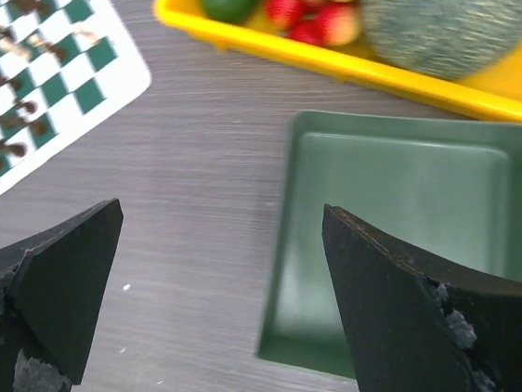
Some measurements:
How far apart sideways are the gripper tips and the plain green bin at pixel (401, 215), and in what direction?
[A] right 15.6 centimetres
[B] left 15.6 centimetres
[A]
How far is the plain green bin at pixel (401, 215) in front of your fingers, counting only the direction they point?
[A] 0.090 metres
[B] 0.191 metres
[A]
